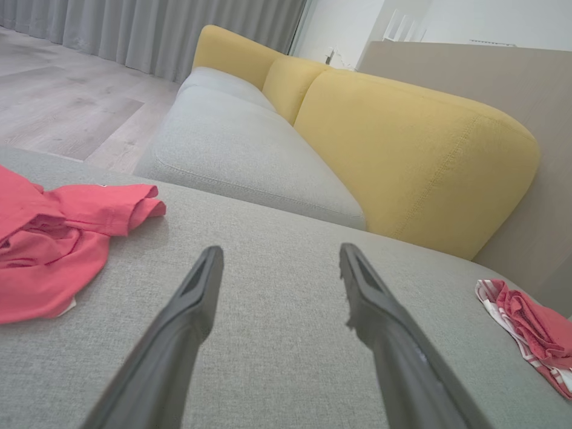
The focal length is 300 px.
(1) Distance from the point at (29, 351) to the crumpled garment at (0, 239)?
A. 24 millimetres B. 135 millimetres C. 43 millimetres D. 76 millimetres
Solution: D.
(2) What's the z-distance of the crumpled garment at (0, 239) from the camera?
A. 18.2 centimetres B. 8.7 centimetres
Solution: A.
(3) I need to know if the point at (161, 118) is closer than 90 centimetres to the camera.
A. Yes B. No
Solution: B.
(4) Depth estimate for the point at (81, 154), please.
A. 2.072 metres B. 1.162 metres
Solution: B.
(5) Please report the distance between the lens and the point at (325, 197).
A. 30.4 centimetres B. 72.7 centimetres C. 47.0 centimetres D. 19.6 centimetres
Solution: B.
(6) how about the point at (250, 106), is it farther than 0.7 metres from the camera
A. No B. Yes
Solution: B.
